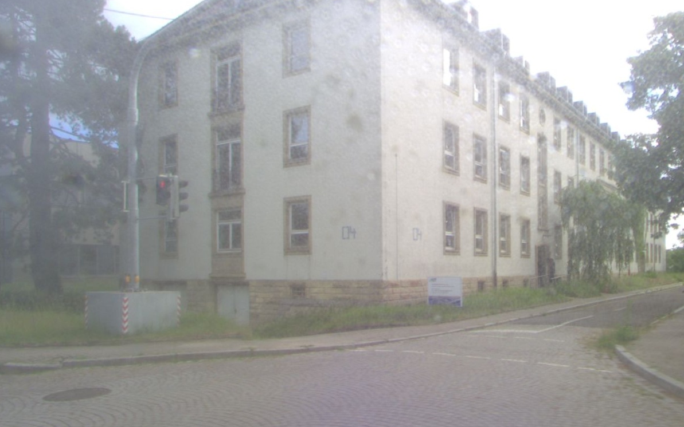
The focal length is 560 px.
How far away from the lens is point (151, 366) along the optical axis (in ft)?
32.9

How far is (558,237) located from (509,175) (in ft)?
30.3

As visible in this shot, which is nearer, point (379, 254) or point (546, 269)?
point (379, 254)

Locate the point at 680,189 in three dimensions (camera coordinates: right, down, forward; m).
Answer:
(13.73, -1.00, 21.44)

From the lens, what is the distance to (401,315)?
53.4 feet

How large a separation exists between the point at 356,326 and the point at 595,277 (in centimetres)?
2258

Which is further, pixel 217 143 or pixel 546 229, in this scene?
pixel 546 229

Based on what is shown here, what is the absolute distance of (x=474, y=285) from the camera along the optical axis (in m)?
25.9

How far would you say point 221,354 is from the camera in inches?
439

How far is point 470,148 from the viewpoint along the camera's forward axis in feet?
86.3

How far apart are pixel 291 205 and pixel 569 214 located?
1905 cm

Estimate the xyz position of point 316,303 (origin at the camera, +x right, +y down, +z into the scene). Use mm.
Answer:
(-979, 3414, 22266)

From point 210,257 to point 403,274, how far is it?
32.1 ft

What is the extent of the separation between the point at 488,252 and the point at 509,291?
3842 millimetres

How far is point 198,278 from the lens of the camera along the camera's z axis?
2697cm

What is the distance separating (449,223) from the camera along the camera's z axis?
25.5 metres

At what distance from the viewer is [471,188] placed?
1029 inches

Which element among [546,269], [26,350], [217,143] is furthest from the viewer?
[546,269]

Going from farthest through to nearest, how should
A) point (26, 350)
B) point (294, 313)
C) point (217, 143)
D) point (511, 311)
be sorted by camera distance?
point (217, 143)
point (294, 313)
point (511, 311)
point (26, 350)

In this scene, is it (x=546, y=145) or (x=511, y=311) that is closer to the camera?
(x=511, y=311)

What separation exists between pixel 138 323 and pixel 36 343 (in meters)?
1.90

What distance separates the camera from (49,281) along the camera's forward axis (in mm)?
27737

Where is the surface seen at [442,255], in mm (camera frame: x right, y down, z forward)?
(4299, 1715, 23698)
